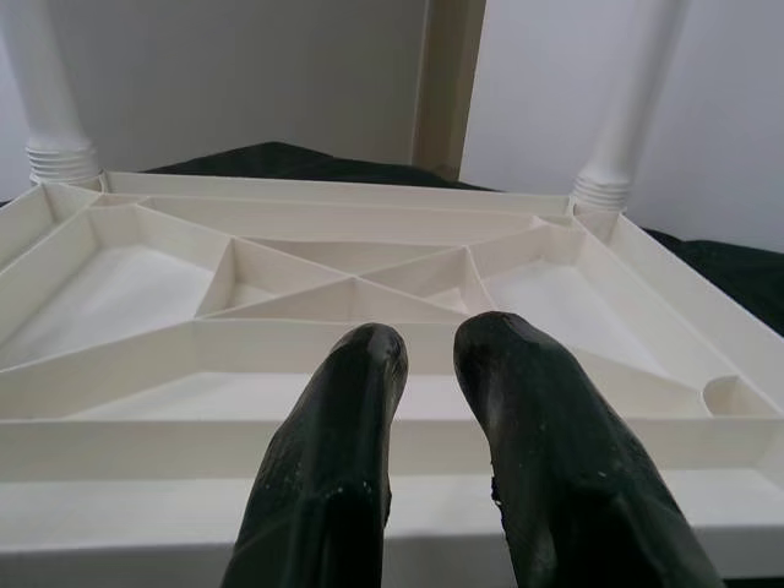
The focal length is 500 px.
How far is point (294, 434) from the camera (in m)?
0.068
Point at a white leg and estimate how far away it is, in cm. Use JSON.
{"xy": [603, 184], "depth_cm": 37.4}
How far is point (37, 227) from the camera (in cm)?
30.4
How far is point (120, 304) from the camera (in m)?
0.252
